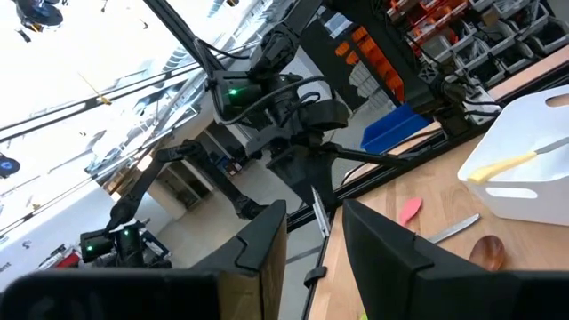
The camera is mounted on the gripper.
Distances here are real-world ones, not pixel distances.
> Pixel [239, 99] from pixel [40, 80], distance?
11.5 feet
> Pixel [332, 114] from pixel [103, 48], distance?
12.2 feet
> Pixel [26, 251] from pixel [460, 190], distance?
19.1 feet
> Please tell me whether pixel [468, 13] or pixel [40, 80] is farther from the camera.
pixel [40, 80]
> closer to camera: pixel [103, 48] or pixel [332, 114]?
pixel [332, 114]
